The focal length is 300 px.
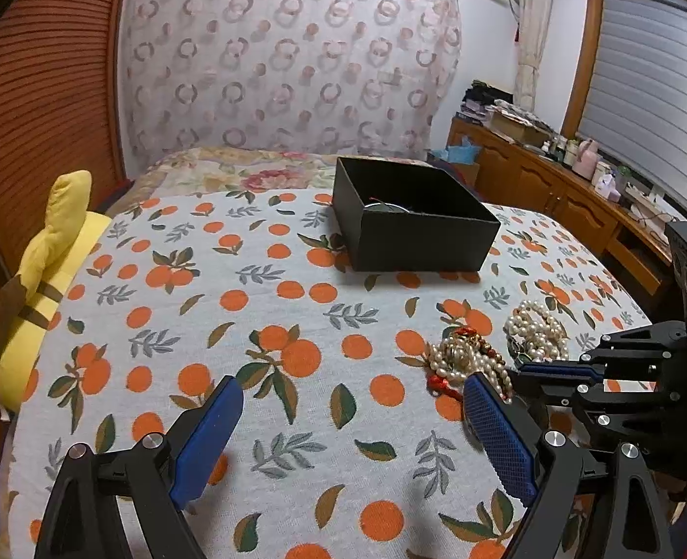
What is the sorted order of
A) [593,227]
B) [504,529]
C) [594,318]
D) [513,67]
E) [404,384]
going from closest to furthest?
1. [504,529]
2. [404,384]
3. [594,318]
4. [593,227]
5. [513,67]

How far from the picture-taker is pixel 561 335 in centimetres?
21.0

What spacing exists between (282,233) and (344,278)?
82 millimetres

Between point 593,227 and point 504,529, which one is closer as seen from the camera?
point 504,529

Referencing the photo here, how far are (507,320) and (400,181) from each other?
7.62 inches

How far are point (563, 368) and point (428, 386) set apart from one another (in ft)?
0.293

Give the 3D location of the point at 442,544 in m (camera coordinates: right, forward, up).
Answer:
(0.046, 0.096, -0.125)

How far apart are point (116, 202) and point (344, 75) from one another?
160.7 centimetres

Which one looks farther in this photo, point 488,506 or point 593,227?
point 593,227

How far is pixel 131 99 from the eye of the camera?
1.363 metres

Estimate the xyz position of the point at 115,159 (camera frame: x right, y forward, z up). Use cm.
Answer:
(-89.2, 85.6, 47.9)

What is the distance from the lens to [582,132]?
1.331m

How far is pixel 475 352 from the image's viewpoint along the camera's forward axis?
179mm

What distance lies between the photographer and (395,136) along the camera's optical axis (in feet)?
6.570

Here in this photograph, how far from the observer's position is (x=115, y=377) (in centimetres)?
13.9

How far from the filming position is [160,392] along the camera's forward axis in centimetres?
14.0

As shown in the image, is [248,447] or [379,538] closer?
[379,538]

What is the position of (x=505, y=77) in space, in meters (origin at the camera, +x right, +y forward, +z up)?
(1.231, 1.706, 1.601)

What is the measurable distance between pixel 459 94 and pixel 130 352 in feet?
8.134

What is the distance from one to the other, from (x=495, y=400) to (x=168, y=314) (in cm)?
20.1

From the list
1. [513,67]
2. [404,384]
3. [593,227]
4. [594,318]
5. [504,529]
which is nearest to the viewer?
[504,529]

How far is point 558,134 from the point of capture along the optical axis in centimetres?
142.3

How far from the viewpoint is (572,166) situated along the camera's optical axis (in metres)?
1.324
